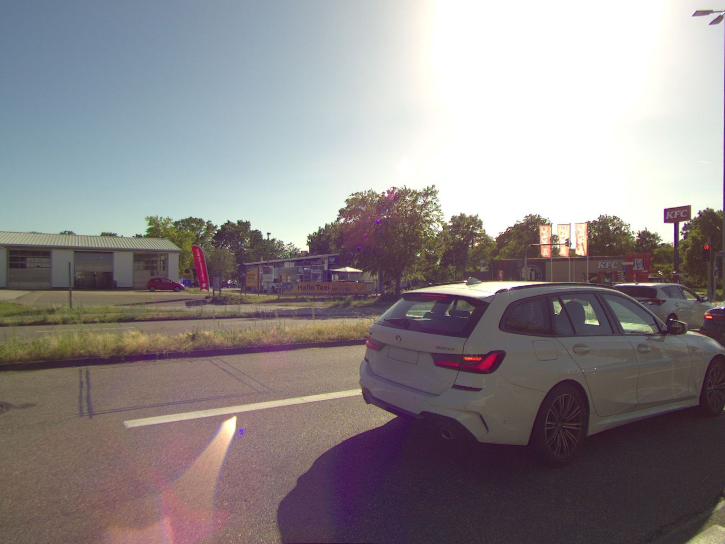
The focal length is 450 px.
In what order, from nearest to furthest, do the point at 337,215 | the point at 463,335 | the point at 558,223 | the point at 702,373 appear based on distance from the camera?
the point at 463,335, the point at 702,373, the point at 337,215, the point at 558,223

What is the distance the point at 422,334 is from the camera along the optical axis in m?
3.61

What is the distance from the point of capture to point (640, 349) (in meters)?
4.46

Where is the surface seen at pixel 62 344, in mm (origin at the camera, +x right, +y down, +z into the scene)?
(-5018, 1171, 7180)

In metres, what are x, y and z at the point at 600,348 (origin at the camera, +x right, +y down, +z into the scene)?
(2.08, 0.65, 4.04)

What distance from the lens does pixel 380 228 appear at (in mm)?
36209

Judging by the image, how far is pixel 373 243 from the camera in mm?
32894

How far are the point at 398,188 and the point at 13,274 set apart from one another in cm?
4172

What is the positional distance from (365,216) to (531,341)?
27300 mm

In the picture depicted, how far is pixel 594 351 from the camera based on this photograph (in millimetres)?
4007

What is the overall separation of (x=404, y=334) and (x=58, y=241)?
179ft

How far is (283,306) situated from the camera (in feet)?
86.7

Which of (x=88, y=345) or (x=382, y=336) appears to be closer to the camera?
(x=382, y=336)

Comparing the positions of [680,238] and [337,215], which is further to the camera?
[680,238]

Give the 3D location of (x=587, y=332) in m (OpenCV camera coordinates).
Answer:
(1.98, 0.51, 4.05)

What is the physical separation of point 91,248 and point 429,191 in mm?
39044

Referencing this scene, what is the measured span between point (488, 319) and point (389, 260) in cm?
2705

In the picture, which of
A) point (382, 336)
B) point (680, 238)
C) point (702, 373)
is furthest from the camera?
point (680, 238)

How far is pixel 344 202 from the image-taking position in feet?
109

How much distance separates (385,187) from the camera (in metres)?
32.9

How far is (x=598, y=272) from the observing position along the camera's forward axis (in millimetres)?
75574

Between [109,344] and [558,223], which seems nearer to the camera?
[109,344]

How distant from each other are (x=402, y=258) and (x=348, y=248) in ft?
15.3
